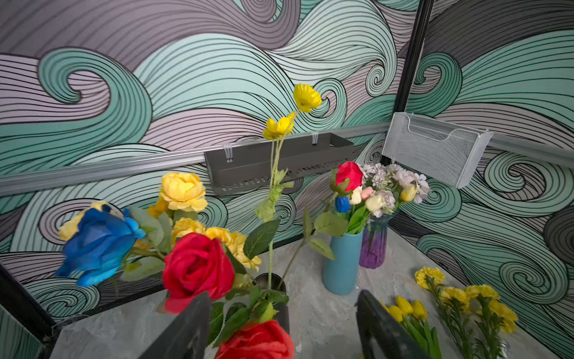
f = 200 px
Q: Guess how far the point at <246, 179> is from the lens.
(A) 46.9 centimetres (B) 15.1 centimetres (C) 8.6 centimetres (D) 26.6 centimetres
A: A
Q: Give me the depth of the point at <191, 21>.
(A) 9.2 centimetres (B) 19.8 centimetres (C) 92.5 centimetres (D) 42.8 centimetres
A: D
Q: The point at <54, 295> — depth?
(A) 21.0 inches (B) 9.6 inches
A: A
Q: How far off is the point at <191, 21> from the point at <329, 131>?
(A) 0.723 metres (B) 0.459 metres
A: B
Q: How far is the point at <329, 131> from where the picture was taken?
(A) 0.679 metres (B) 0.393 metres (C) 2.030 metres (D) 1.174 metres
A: A
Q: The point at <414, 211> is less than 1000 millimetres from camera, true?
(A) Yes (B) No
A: A
